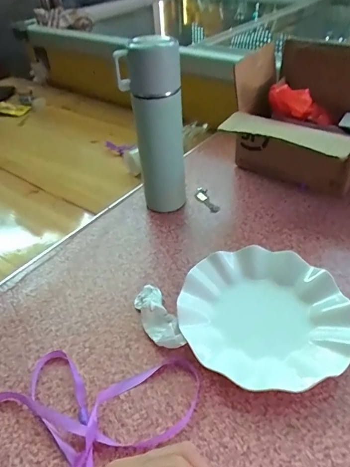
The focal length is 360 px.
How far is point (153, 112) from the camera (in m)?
0.486
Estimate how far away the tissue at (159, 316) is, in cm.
41.2
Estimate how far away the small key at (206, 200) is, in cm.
58.8
